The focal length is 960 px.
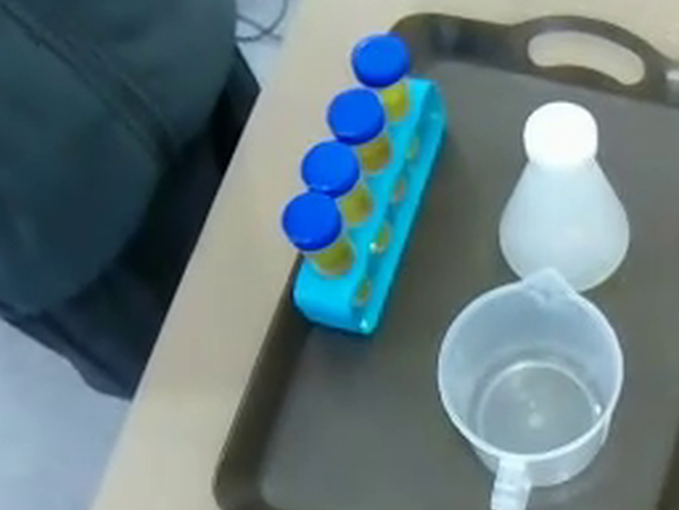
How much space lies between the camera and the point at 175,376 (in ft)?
2.171

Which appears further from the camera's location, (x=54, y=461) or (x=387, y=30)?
(x=54, y=461)

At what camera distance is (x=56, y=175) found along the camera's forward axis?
2.082ft

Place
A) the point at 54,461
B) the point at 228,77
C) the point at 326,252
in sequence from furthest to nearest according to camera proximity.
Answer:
the point at 54,461
the point at 228,77
the point at 326,252

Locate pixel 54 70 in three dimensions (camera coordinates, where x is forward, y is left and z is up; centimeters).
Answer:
(60.7, 18.5, 12.5)

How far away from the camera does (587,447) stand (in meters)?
0.506

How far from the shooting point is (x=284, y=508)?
60.2 centimetres

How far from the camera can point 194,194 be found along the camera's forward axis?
817 mm

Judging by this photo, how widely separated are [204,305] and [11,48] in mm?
226

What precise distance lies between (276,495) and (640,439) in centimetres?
23.6

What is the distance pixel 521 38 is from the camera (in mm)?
679

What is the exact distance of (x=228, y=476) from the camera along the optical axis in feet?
1.964

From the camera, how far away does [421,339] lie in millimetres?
627

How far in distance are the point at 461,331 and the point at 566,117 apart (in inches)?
5.10

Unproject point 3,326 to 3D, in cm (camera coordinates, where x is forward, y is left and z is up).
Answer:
(180.4, 65.8, -13.0)

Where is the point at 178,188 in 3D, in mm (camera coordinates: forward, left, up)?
(793, 133, 56)

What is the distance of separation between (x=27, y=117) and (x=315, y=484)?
30.3 cm

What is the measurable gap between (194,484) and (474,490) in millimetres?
189

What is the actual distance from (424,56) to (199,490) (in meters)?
0.356

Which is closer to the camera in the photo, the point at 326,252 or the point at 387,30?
the point at 326,252

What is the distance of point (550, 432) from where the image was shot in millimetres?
582

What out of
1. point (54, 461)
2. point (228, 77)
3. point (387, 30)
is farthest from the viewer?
point (54, 461)
